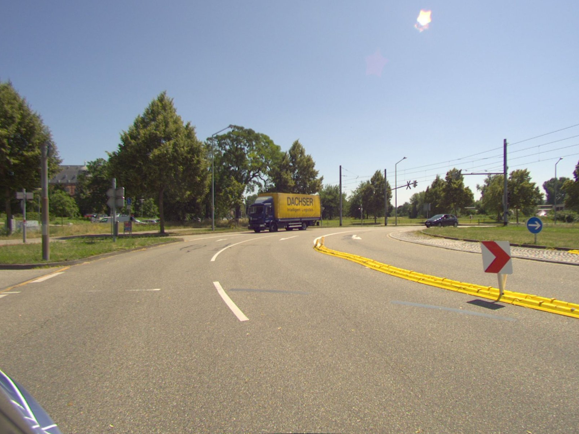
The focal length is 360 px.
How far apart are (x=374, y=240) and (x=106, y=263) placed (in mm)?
11148

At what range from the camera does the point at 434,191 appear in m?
67.2

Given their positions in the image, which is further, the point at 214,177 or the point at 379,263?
the point at 214,177

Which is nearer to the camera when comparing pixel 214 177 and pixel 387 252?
pixel 387 252

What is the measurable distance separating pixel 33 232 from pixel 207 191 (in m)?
14.1

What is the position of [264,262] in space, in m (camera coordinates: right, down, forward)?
(-0.70, 1.24, 10.17)

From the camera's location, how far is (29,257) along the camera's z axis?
11782 mm

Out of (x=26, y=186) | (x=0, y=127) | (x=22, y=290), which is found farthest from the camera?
(x=26, y=186)

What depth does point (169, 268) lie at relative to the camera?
952 centimetres

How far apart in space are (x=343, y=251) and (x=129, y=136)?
25.4m

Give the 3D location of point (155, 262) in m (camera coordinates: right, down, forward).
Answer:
(-4.09, 1.34, 11.21)

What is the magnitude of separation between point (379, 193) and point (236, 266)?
59465mm

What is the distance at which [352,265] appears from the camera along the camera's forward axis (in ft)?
29.6

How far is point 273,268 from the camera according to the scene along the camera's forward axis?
29.5 feet

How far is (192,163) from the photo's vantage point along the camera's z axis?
3266 centimetres

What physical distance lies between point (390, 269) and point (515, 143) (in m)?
34.6

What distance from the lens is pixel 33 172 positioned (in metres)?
29.6

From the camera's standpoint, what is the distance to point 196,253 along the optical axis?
44.5 ft

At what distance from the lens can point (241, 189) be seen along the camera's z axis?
40.8 m

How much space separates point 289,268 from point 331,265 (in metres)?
1.07

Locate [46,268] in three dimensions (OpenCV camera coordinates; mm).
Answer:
(-6730, 1400, 10371)

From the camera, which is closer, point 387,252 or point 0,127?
point 387,252

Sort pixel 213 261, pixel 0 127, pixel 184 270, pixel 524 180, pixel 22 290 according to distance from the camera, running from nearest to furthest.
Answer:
pixel 22 290, pixel 184 270, pixel 213 261, pixel 0 127, pixel 524 180
